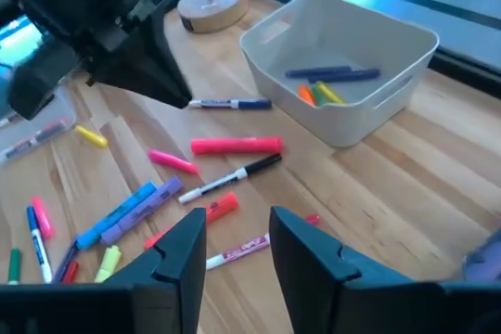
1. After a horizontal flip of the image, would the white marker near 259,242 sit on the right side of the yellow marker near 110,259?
No
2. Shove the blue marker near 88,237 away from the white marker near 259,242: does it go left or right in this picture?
Left
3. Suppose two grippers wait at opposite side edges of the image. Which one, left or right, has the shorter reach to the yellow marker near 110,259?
Left
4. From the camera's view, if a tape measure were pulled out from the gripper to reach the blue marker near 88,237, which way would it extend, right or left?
Left
